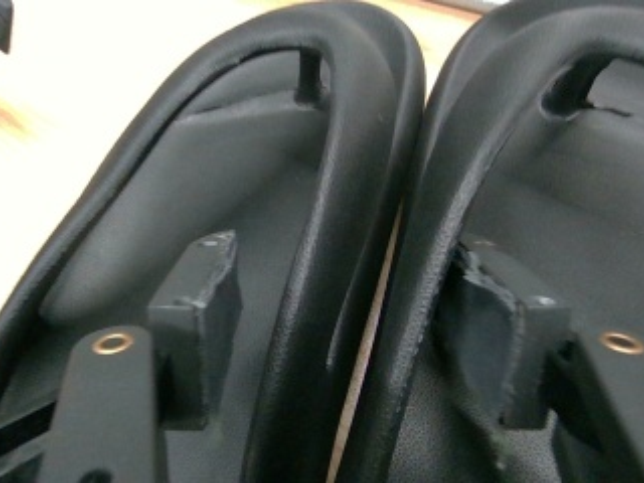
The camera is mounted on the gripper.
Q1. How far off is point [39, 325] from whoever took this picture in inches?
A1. around 6.3 inches

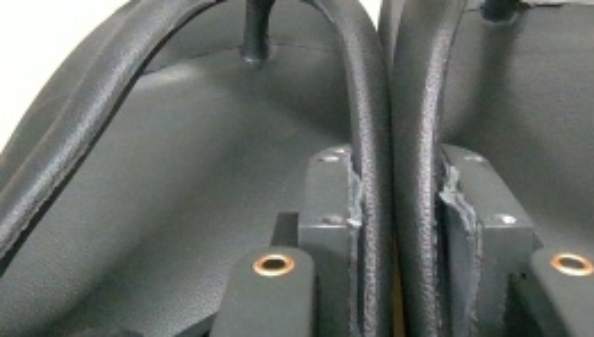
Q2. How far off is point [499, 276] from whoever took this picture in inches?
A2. around 2.9 inches

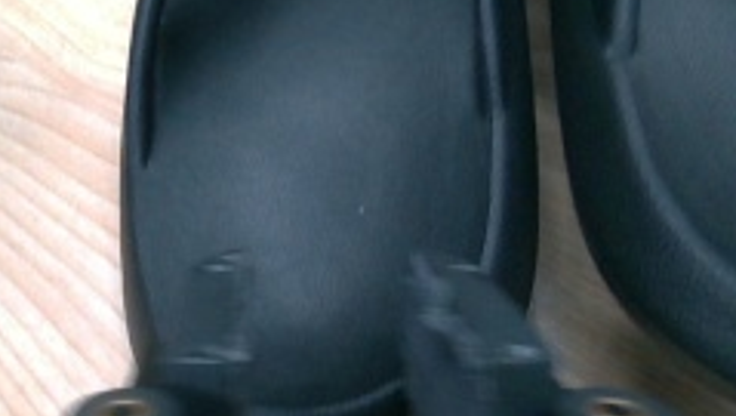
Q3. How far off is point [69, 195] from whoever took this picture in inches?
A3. around 7.4 inches

